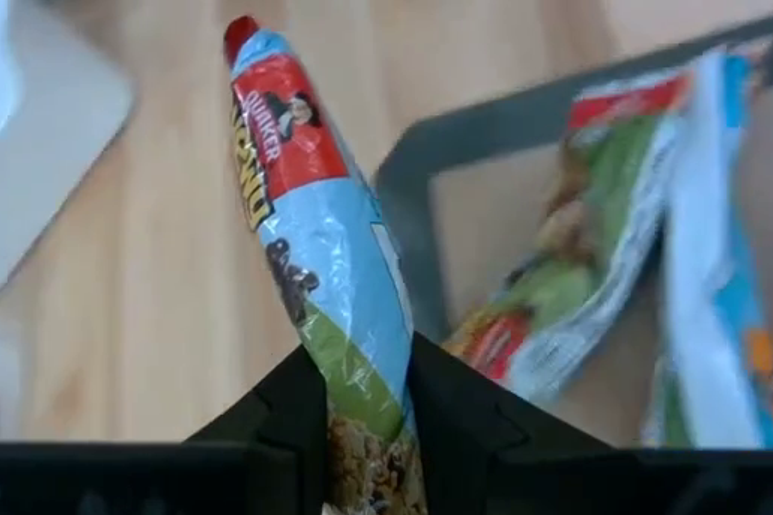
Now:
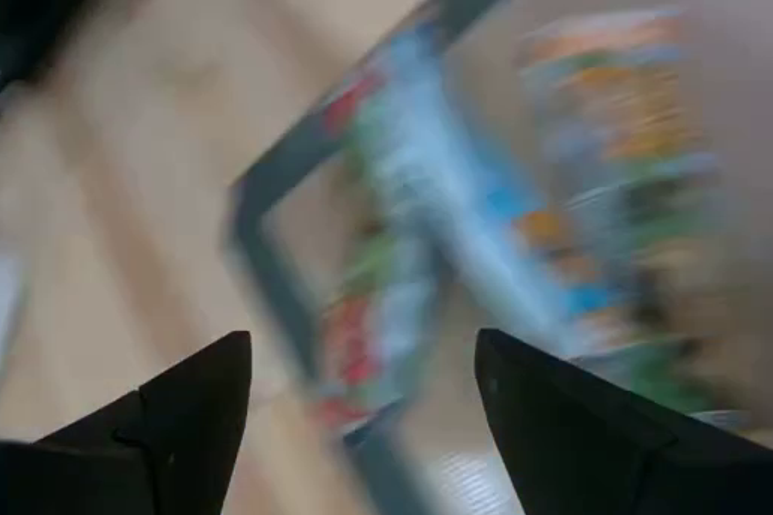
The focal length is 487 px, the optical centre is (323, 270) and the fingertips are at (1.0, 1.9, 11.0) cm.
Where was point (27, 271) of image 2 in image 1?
[144, 88]
